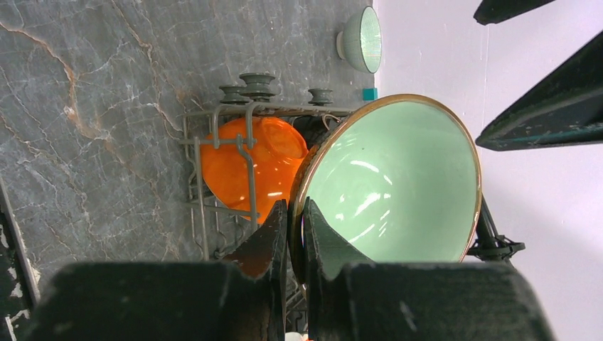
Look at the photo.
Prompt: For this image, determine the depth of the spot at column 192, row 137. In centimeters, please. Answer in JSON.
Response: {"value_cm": 29.5}

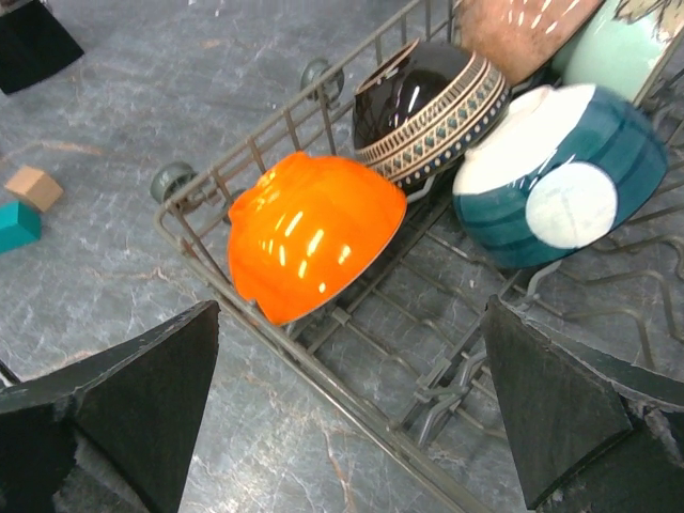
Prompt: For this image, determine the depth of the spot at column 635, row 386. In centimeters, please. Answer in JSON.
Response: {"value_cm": 7.8}

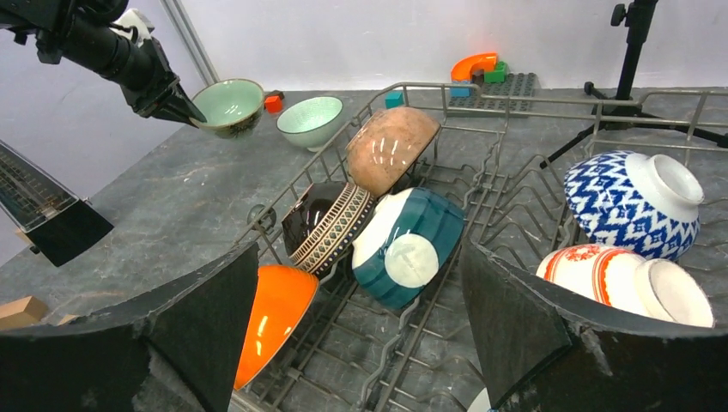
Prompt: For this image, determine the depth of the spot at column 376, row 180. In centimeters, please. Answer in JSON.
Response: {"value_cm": 39.5}

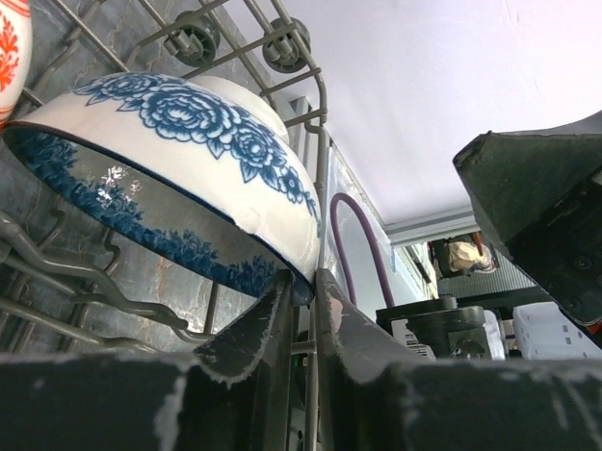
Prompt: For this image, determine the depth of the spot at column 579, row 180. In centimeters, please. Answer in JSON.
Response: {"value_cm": 16.0}

